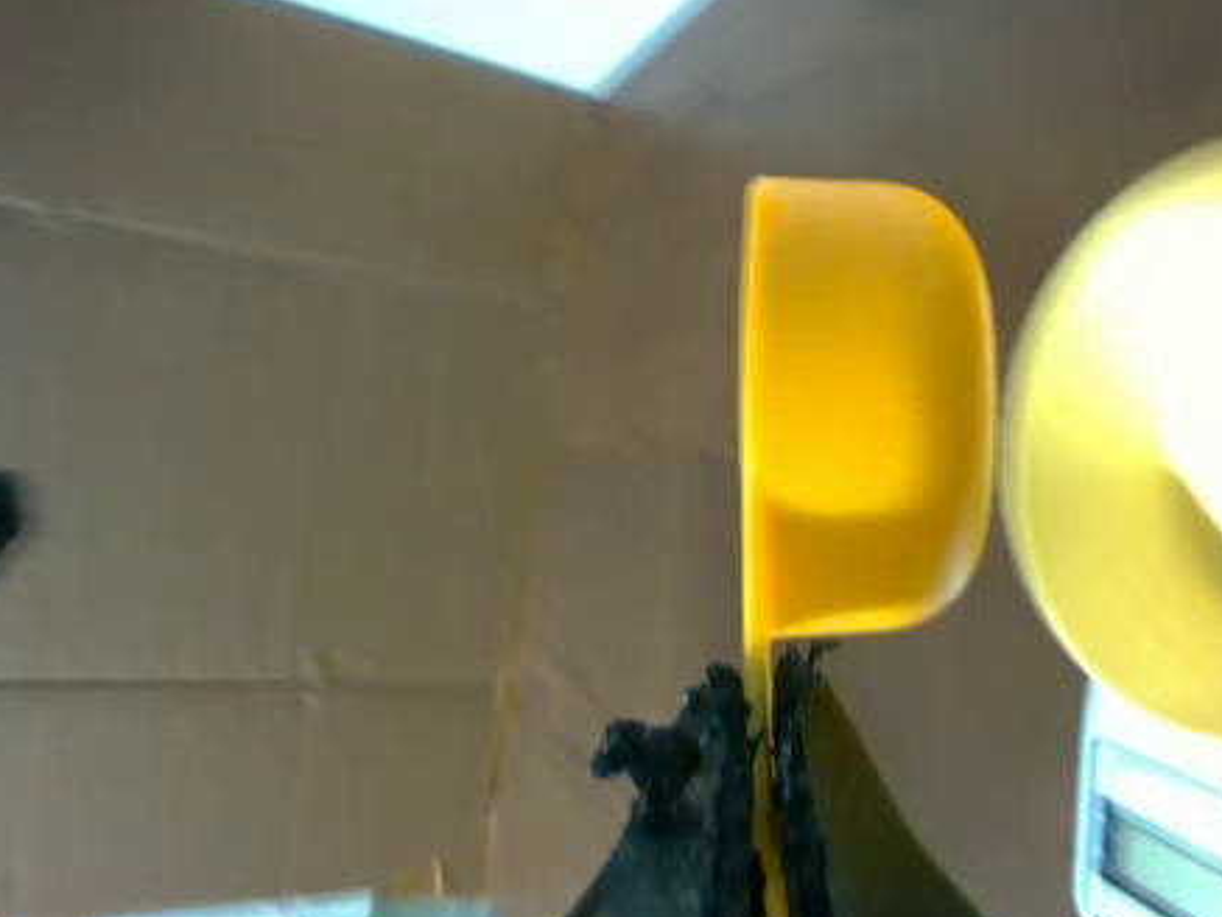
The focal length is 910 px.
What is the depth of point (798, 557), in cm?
9.2
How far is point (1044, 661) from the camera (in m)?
0.313
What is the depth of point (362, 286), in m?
0.836
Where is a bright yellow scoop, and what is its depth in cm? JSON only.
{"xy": [865, 378], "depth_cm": 9.4}
